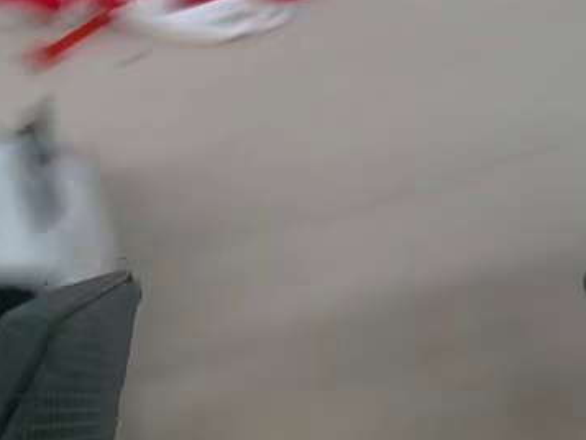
What's the range from the camera to the point at column 23, row 68?
13.5 in

closer one? the point at column 102, row 316 / the point at column 304, row 5
the point at column 102, row 316

How far off is the point at column 23, row 399 from whoever took this picture?
2.5 in

How far away from the viewer does the point at column 92, row 327 sit?
3.2 in

Estimate depth: the point at column 54, row 435.
2.7 in

Work out how far the point at column 92, row 327 is from the point at column 23, row 399.
0.7 in

Could you estimate how far the point at column 102, row 291 is from the camera?
3.4 in

